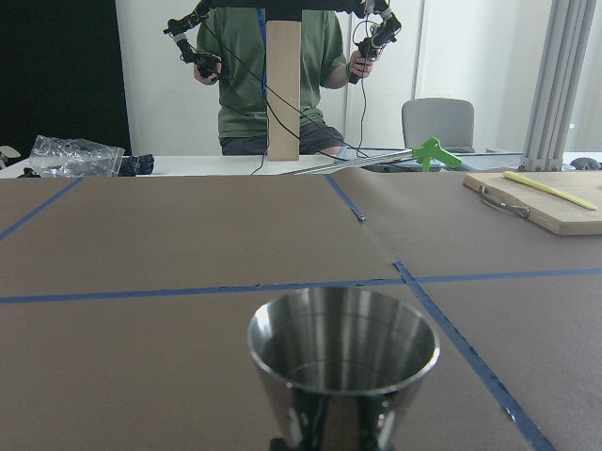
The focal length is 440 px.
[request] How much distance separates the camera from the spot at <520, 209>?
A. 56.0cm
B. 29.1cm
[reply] A.
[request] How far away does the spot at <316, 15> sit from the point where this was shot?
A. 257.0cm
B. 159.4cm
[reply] B.
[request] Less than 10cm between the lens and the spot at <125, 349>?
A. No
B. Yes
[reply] A.
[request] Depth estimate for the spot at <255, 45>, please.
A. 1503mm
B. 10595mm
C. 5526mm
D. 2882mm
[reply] A.
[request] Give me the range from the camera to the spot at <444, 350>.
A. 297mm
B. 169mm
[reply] A.
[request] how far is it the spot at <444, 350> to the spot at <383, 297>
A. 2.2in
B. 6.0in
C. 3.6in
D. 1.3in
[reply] B.
